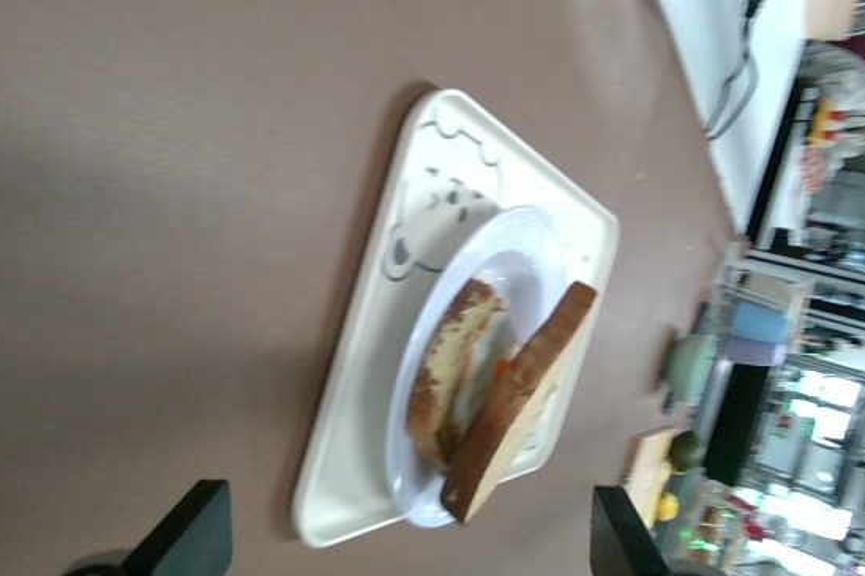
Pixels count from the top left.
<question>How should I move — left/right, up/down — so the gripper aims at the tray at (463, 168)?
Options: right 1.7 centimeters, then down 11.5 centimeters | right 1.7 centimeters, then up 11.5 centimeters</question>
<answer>right 1.7 centimeters, then up 11.5 centimeters</answer>
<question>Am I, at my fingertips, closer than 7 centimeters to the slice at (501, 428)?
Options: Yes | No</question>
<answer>No</answer>
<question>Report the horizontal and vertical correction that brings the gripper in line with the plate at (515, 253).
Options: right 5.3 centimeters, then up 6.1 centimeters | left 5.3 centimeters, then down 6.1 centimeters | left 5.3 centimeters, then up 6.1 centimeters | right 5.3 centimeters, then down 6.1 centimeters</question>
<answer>right 5.3 centimeters, then up 6.1 centimeters</answer>
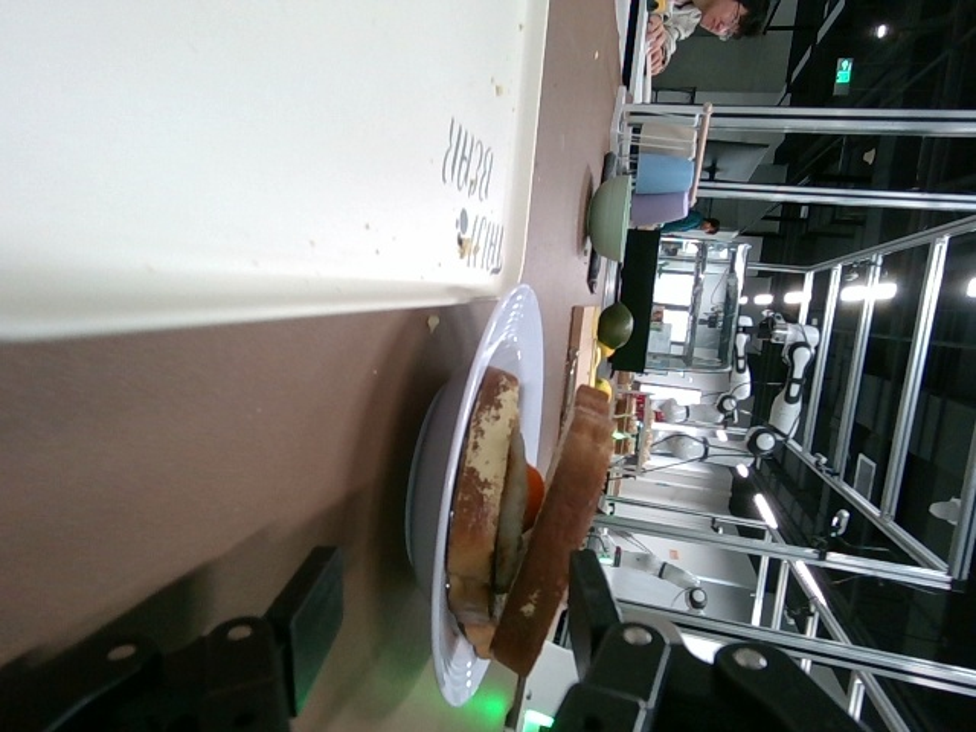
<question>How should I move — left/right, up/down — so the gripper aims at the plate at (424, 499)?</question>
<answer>left 1.8 centimeters, then up 0.3 centimeters</answer>
